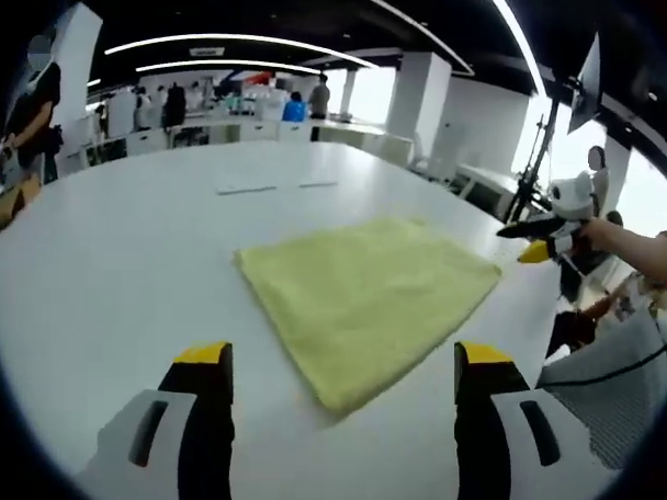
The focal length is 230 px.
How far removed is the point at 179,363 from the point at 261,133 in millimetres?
2391

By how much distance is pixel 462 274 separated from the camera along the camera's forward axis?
32.2 centimetres

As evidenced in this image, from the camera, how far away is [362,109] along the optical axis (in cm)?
503.4

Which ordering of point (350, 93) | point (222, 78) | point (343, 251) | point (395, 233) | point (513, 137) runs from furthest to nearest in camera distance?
point (350, 93)
point (222, 78)
point (513, 137)
point (395, 233)
point (343, 251)

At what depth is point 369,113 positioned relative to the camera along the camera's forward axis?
16.146 ft

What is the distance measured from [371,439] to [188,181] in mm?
579

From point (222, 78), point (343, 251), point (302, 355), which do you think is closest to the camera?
point (302, 355)

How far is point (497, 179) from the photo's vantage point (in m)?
1.92

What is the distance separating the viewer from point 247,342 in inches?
7.15

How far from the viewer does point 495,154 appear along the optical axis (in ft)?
11.22

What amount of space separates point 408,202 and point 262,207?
1.165 feet

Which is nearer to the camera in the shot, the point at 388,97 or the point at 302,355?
the point at 302,355

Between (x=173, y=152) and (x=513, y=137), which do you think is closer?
(x=173, y=152)

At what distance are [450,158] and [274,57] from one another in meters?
5.33

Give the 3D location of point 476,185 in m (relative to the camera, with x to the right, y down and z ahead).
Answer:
(1.509, -0.678, 2.061)

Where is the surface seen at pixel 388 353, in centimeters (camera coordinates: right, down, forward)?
(5.0, 9.5, 19.4)

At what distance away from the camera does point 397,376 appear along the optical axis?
174 millimetres

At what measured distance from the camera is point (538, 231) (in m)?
0.26

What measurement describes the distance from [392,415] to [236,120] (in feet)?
8.64

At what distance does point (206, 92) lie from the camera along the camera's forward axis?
4.04 m

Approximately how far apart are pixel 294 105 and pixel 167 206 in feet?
7.85

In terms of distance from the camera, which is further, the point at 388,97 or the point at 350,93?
the point at 350,93

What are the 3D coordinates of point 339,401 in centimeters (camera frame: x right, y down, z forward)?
(0.4, 11.6, 15.0)
